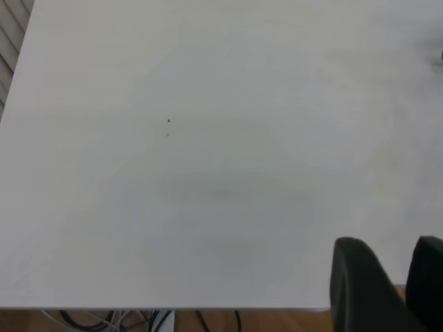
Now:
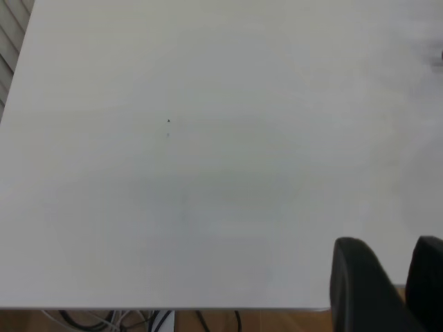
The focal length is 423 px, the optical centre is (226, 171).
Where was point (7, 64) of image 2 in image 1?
[6, 64]
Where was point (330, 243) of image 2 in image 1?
[330, 244]
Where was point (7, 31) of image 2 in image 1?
[7, 31]
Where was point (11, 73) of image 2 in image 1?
[11, 73]
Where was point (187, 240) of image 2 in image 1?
[187, 240]
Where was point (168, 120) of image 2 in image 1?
[168, 120]
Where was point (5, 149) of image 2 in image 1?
[5, 148]
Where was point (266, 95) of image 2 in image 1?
[267, 95]
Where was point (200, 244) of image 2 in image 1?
[200, 244]
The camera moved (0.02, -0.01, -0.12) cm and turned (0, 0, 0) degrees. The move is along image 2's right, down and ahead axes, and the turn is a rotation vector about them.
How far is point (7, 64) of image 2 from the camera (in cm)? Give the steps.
In image 1: (6, 64)
Lens distortion: small
Corrected for the turn = (6, 64) rotated by (0, 0, 0) degrees = (6, 64)
Shift in x = 6 - 7 = -1 px, too small to triangulate
Depth by eye ≈ 64.3 cm
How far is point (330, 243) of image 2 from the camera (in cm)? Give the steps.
In image 1: (330, 244)
Lens distortion: small
Corrected for the turn = (330, 244) rotated by (0, 0, 0) degrees = (330, 244)
Shift in y = 244 - 243 = 1 px, too small to triangulate
Depth by eye ≈ 47.9 cm
